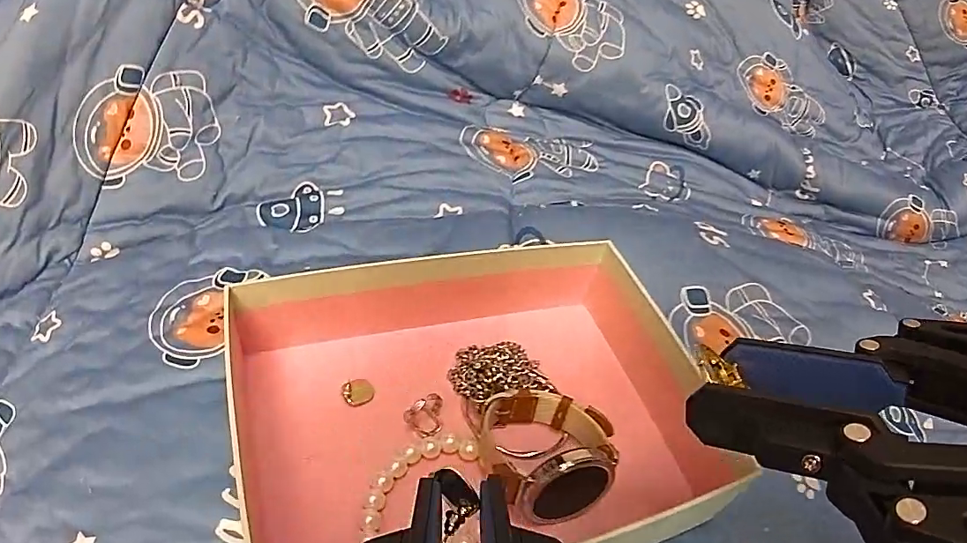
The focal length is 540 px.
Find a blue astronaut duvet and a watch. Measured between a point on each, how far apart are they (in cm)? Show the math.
Blue astronaut duvet: at (242, 66), depth ≈ 32.6 cm
Watch: at (570, 480), depth ≈ 20.5 cm
Offset across the image ≈ 32.5 cm
Depth offset = 32.6 - 20.5 = 12.1 cm
Straight-line distance = sqrt(offset across the image^2 + depth offset^2) = sqrt(32.5^2 + 12.1^2) = 34.7 cm
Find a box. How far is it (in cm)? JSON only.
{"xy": [305, 333], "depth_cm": 26.0}
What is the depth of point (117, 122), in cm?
27.7
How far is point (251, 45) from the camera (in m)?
0.325
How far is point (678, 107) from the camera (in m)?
0.432
